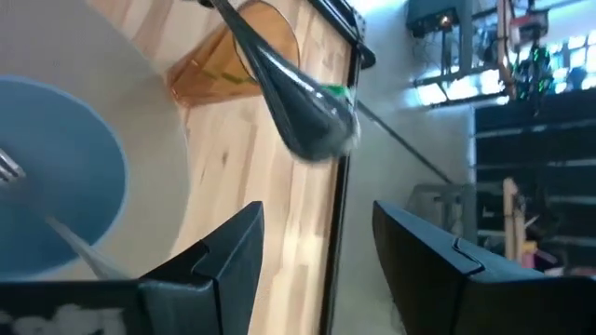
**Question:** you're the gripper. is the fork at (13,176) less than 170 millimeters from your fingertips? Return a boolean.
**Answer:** False

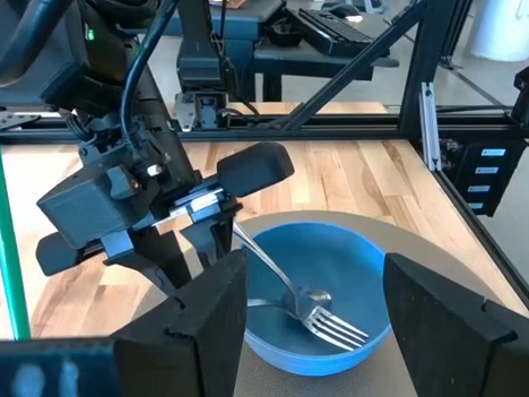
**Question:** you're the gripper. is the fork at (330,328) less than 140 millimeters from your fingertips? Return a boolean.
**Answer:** False

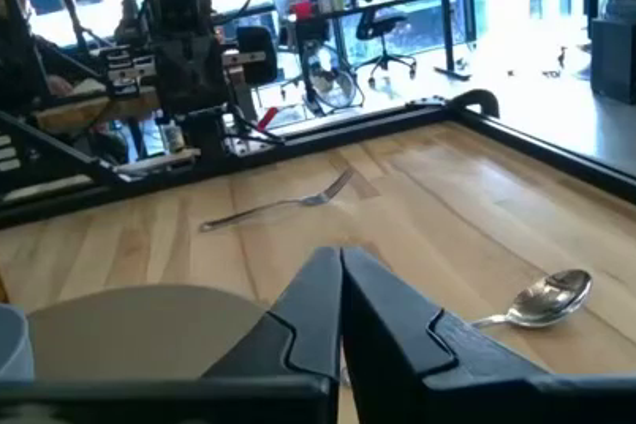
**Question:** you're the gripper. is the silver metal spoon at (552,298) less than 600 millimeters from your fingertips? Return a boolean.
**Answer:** True

